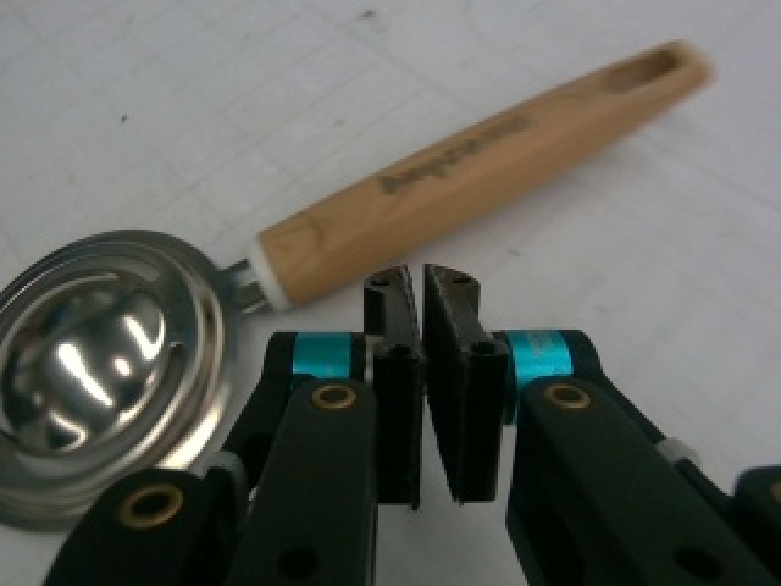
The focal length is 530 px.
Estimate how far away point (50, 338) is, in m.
0.128
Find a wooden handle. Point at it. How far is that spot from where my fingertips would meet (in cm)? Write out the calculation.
Where the fingertips would meet: at (403, 323), depth: about 11.2 cm
Wooden handle: at (484, 164), depth: about 12.6 cm
Forward = object depth - fingertip depth = 12.6 - 11.2 = 1.4 cm
Right of the fingertips: about 2.1 cm
Down from the fingertips: about -3.7 cm
Distance = sqrt(forward^2 + right^2 + down^2) = sqrt(1.4^2 + 2.1^2 + (-3.7)^2) = 4.5 cm
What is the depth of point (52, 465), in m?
0.114
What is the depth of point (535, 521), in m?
0.067
